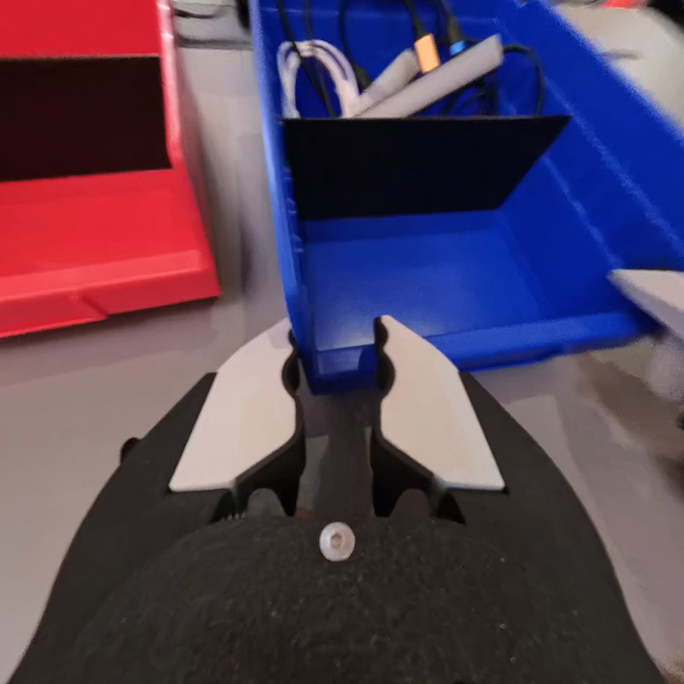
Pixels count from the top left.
Question: How much distance separates the camera from the surface at (x=39, y=173)? Use a full sentence.
Answer: In this image, the depth of the surface at (x=39, y=173) is roughly 9 in.

Question: Which one is less deep in the scene, the surface at (x=360, y=464) or the surface at (x=137, y=210)? Use a full sentence.
Answer: Measured from the camera, the closer of the surface at (x=360, y=464) and the surface at (x=137, y=210) is the surface at (x=360, y=464).

Question: Quick one: depth of the surface at (x=218, y=289)? Use a full sentence.
Answer: Relative to the camera, the surface at (x=218, y=289) sits at a depth of 7 in.

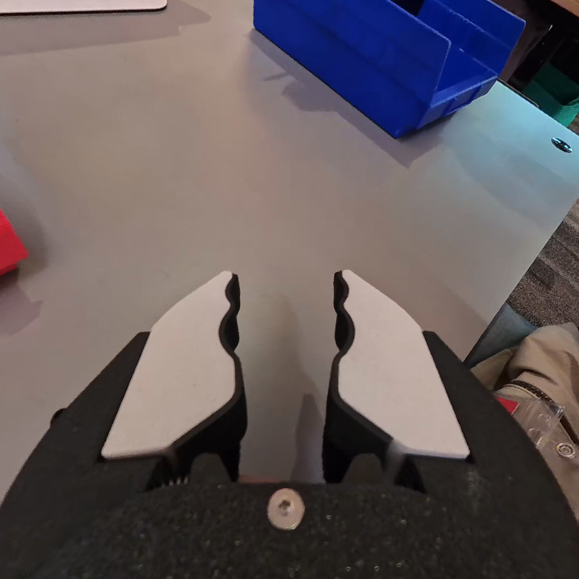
Question: How much distance separates the camera from the surface at (x=160, y=202)? Use a full sentence.
Answer: In this image, the depth of the surface at (x=160, y=202) is roughly 9 in.

Question: Which one is less deep in the scene, the surface at (x=101, y=230) or the surface at (x=396, y=200)? Use a full sentence.
Answer: Measured from the camera, the closer of the surface at (x=101, y=230) and the surface at (x=396, y=200) is the surface at (x=101, y=230).

Question: Quick one: depth of the surface at (x=234, y=247)? Use a full sentence.
Answer: Relative to the camera, the surface at (x=234, y=247) sits at a depth of 9 in.

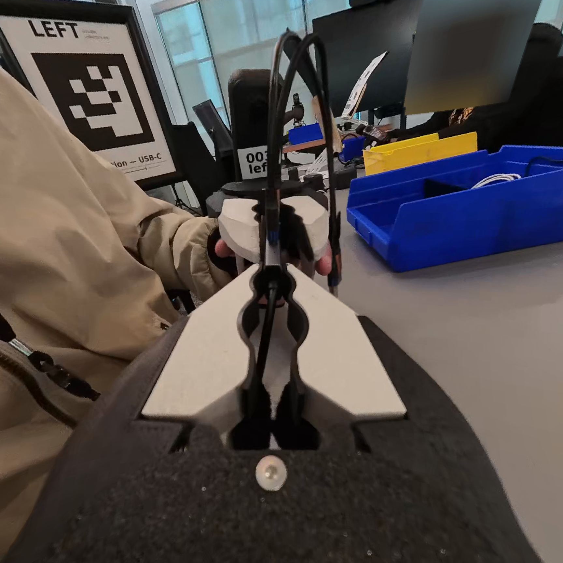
Question: How much distance separates the camera from the surface at (x=460, y=289)? Use a full sentence.
Answer: In this image, the depth of the surface at (x=460, y=289) is roughly 13 in.

Question: Which one is less deep in the scene, the surface at (x=237, y=389) or the surface at (x=37, y=281)? Use a full sentence.
Answer: Measured from the camera, the closer of the surface at (x=237, y=389) and the surface at (x=37, y=281) is the surface at (x=237, y=389).

Question: Quick one: depth of the surface at (x=228, y=164)? Use a full sentence.
Answer: Relative to the camera, the surface at (x=228, y=164) sits at a depth of 81 in.

